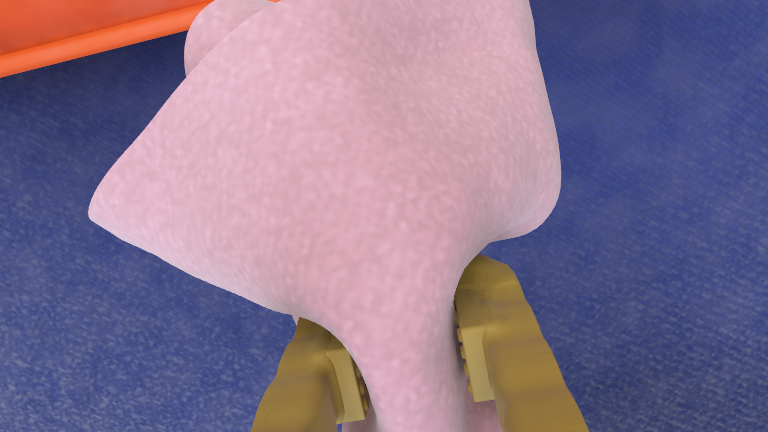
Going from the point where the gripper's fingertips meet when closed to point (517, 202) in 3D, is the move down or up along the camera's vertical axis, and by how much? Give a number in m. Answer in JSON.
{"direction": "up", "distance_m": 0.030}

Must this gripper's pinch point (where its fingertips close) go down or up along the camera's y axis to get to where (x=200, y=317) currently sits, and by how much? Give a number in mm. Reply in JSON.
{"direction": "down", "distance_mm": 77}

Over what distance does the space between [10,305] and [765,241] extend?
74.5 cm

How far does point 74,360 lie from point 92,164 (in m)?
0.225

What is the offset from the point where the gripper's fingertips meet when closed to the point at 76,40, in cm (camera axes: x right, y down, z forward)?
(-20.4, -13.8, 22.6)

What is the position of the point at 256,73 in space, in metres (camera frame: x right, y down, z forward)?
(-0.027, -0.031, 0.134)

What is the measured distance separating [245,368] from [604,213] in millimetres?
395

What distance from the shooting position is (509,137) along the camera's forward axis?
0.516ft

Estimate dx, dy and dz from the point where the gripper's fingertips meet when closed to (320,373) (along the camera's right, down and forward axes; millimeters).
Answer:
(-21, 7, -39)

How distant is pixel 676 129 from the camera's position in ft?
1.810

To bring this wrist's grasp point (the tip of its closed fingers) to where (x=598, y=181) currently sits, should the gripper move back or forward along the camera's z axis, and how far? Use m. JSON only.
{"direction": "forward", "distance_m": 0.400}

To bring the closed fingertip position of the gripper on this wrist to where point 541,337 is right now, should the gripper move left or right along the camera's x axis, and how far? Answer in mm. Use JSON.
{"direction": "right", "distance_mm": 24}

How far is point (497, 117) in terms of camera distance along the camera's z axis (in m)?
0.159

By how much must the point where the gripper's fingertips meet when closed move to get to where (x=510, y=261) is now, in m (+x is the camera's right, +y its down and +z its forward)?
(0.114, 0.018, 0.433)

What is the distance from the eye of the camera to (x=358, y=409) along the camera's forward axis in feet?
0.456

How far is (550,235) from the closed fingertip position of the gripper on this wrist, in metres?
0.448

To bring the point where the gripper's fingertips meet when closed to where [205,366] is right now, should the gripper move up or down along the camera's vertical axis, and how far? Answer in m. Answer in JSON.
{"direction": "down", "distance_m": 0.133}

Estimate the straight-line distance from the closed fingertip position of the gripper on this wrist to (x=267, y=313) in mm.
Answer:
484

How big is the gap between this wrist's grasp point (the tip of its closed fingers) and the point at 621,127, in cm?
44.4

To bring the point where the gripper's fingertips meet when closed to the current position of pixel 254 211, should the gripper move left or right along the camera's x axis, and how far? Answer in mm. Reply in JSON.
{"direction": "left", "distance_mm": 35}
